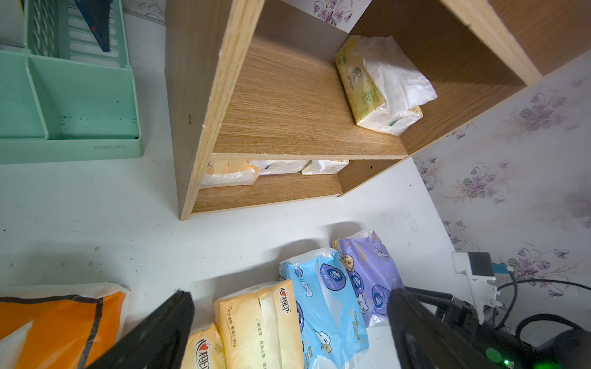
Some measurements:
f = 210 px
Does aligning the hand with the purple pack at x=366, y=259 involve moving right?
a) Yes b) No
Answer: a)
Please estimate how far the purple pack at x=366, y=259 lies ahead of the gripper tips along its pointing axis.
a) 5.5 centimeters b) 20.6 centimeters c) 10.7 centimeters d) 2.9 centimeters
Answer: b)
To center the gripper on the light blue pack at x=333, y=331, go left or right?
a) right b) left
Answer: a)
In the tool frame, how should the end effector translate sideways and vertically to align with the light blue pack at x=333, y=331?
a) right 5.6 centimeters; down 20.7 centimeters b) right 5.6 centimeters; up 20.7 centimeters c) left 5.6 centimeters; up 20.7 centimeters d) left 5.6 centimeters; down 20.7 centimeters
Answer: a)
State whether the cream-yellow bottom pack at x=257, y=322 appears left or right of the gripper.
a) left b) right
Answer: a)
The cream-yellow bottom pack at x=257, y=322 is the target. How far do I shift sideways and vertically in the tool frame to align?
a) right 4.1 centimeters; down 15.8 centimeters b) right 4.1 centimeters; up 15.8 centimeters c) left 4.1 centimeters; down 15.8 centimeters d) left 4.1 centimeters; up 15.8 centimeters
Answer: c)
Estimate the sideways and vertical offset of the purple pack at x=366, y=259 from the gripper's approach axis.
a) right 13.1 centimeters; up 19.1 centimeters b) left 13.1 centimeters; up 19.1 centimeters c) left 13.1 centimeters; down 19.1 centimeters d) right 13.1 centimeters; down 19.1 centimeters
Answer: d)
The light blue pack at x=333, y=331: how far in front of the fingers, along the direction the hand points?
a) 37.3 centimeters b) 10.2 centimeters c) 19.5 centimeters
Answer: b)
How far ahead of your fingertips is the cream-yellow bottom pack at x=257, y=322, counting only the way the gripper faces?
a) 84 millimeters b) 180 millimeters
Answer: a)
